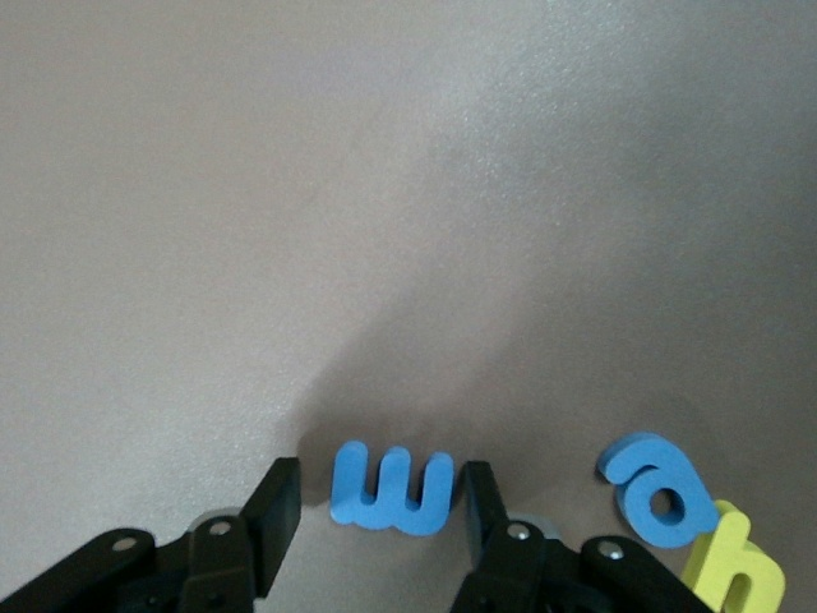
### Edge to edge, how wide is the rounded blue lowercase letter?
2.4 centimetres

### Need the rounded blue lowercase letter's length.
3.4 centimetres

